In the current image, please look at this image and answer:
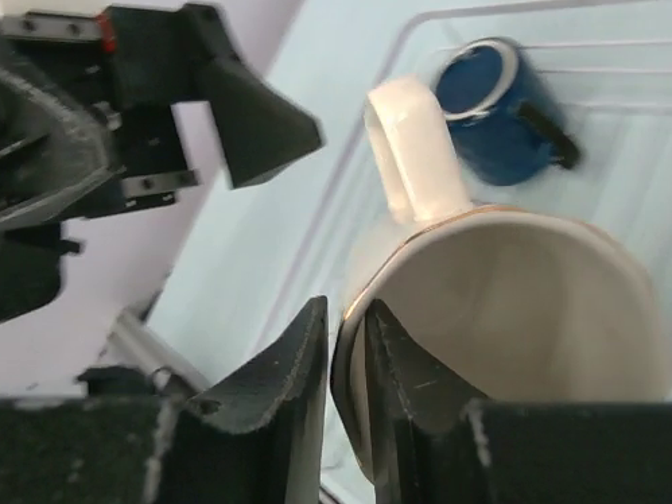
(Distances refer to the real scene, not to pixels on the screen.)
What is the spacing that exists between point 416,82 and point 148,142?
180 mm

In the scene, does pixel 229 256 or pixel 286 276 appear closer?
pixel 286 276

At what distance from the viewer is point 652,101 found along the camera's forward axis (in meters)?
0.391

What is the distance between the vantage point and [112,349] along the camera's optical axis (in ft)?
2.640

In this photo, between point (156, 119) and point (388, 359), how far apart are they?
22.6 centimetres

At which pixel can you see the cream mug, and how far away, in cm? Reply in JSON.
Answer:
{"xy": [517, 314], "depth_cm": 16.7}

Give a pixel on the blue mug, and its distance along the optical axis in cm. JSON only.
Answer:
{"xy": [490, 104], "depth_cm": 36.0}

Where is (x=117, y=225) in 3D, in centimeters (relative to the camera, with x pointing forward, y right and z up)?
(78.6, -32.3, 3.9)

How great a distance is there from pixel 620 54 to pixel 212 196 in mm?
554

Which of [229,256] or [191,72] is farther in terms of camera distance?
[229,256]

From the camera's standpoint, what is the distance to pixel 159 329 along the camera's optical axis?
2.452 feet

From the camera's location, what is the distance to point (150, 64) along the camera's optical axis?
0.269 metres

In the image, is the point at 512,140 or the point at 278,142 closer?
the point at 278,142

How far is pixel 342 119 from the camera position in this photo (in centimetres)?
63.5

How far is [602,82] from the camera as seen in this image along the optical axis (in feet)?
1.388

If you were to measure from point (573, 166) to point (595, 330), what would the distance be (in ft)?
0.860

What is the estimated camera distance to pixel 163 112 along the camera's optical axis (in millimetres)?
279

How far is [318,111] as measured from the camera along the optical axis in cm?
67.6

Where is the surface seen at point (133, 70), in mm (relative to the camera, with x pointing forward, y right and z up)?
(263, -101, 90)
